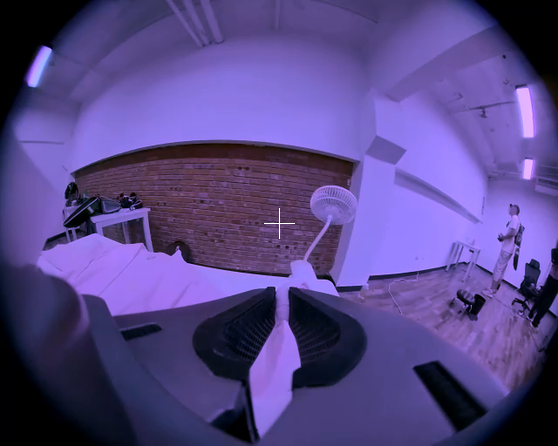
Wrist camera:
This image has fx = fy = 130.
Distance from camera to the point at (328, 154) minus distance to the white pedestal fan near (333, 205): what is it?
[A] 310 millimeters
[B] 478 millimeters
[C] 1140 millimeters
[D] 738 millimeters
D
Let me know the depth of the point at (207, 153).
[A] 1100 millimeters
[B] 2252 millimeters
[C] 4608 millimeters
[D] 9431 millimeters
A
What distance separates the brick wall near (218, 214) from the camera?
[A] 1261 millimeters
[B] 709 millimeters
A
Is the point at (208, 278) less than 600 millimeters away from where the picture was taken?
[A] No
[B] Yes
B
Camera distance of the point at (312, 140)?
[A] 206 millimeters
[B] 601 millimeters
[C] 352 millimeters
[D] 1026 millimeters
D
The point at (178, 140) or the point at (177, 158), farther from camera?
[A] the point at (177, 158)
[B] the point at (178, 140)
A
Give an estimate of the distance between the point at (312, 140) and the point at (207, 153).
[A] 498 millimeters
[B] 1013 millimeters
B
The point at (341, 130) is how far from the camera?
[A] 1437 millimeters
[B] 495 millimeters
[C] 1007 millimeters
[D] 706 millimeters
C
